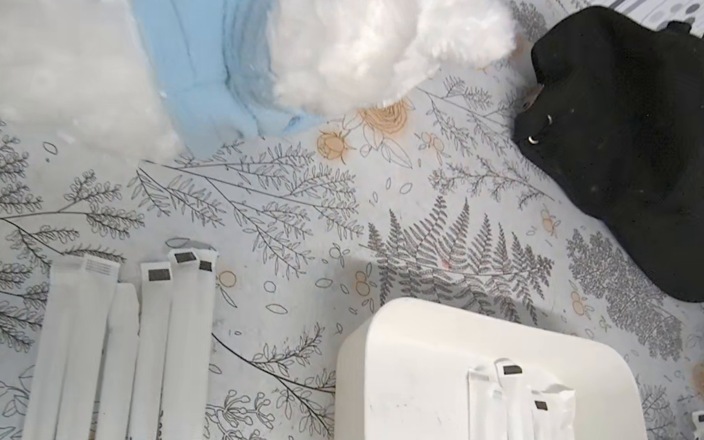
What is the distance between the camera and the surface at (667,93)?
349 mm or so.
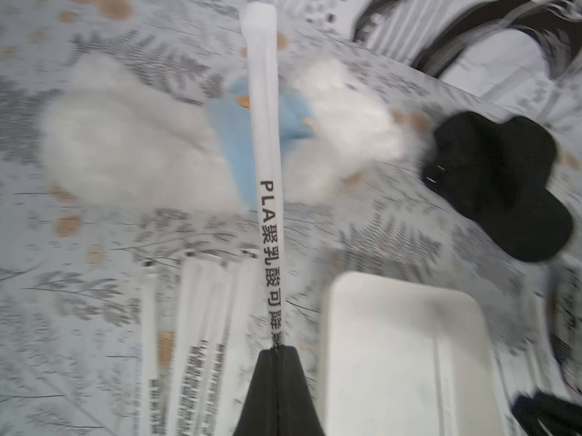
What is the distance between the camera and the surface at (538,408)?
177 mm or so.
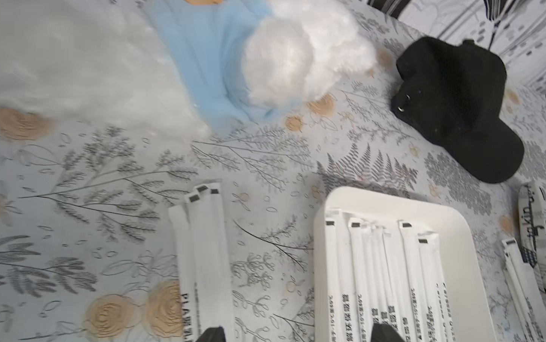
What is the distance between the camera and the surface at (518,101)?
515 mm or so.
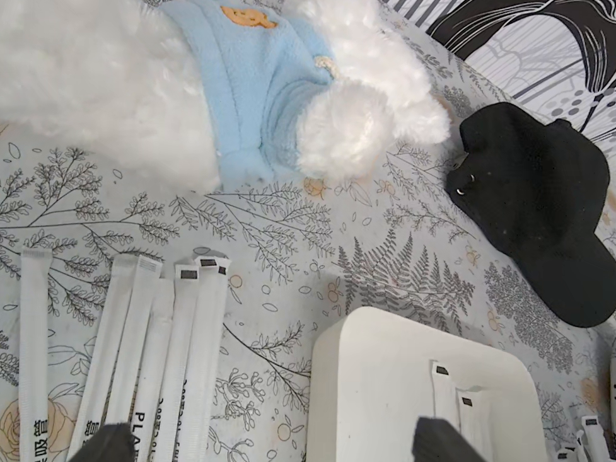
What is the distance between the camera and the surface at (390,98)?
273 mm or so.
